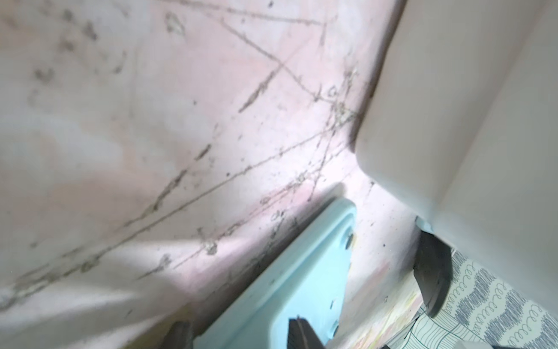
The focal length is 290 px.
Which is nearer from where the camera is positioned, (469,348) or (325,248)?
(325,248)

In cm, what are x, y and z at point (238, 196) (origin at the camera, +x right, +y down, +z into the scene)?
(-1.5, 0.7, 10.0)

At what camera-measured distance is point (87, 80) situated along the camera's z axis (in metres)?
0.053

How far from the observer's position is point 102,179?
0.063 m

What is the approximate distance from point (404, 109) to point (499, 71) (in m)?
0.028

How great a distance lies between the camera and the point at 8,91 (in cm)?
4.5

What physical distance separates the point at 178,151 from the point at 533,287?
107 mm

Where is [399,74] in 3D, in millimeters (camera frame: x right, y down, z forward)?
(44, -35, 115)

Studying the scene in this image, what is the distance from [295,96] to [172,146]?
45 millimetres

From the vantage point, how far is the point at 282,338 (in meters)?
0.115

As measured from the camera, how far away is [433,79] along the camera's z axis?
0.346 feet

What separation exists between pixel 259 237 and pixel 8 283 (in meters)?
0.081

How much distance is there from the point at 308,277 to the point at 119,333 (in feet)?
0.243

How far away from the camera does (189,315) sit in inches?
4.34

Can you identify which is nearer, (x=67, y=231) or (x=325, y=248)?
(x=67, y=231)

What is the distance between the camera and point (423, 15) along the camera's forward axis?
10.7 cm

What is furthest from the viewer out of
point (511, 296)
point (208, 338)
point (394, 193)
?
point (511, 296)

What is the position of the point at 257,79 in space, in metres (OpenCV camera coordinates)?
(-0.007, -0.026, 0.084)

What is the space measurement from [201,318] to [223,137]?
76 millimetres

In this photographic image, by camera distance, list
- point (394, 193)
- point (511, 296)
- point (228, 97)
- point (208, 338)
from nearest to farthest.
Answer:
1. point (228, 97)
2. point (208, 338)
3. point (394, 193)
4. point (511, 296)

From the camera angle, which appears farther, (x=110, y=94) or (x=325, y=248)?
(x=325, y=248)

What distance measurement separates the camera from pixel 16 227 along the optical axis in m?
0.054

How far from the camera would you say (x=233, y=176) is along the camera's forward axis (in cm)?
9.4
